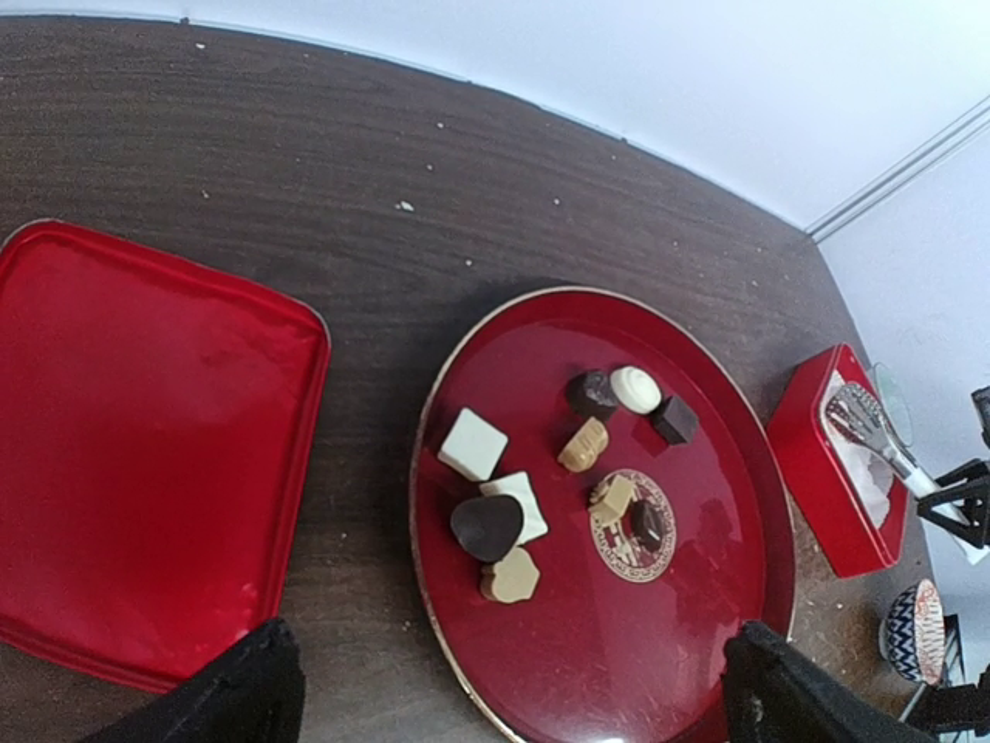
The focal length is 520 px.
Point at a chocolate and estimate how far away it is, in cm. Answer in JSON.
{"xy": [486, 525], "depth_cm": 23.3}
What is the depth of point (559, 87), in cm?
47.9
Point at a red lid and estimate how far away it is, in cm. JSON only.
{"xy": [163, 378], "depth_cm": 20.0}
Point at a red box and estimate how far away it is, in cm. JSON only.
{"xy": [857, 548], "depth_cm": 38.4}
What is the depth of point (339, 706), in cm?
18.5
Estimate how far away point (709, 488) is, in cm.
35.3
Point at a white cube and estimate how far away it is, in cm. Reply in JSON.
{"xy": [472, 448], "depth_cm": 24.8}
